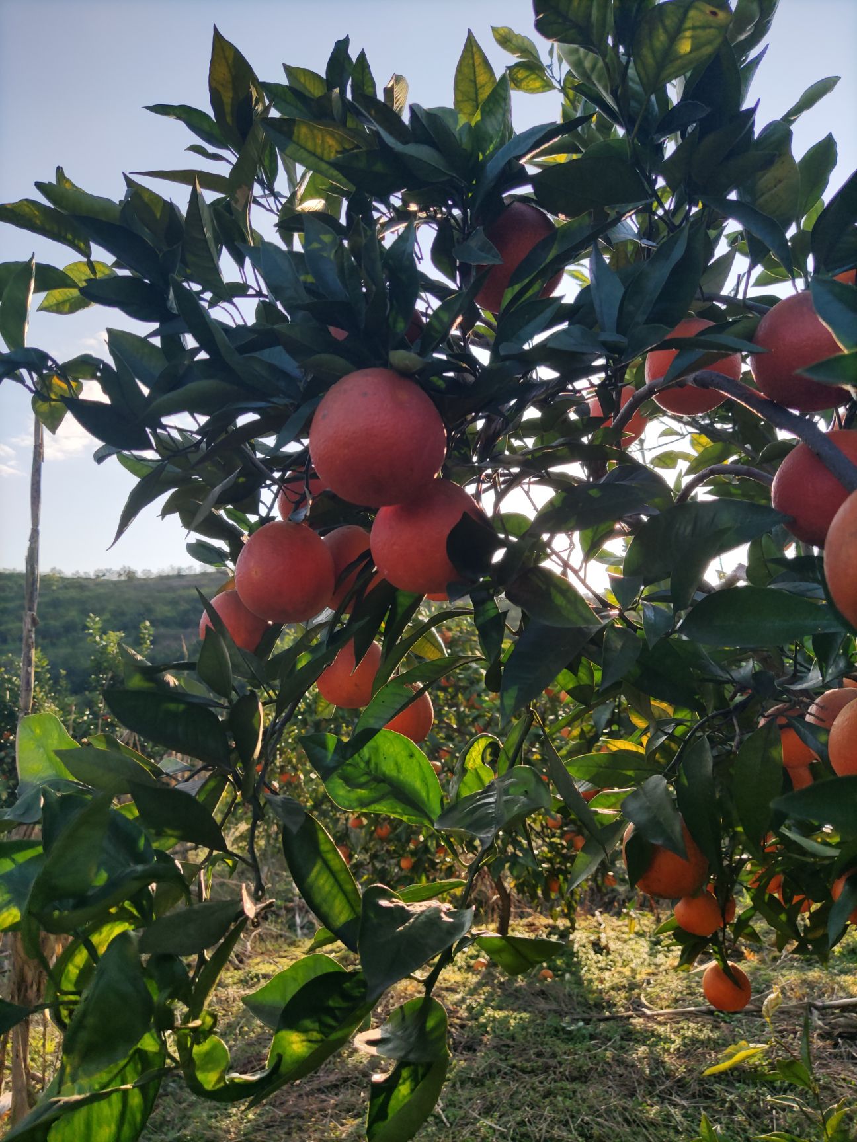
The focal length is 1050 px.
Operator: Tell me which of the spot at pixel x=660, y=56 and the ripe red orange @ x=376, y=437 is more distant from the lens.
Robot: the spot at pixel x=660, y=56
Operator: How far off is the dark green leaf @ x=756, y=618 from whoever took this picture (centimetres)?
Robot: approx. 58.4 cm
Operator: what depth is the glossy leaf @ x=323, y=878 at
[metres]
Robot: approx. 0.619 m
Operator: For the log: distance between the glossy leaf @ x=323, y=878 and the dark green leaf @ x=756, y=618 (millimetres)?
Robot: approx. 291 mm
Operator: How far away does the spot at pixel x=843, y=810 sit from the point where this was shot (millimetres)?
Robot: approx. 539 mm
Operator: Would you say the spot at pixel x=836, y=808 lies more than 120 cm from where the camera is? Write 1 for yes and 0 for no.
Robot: 0
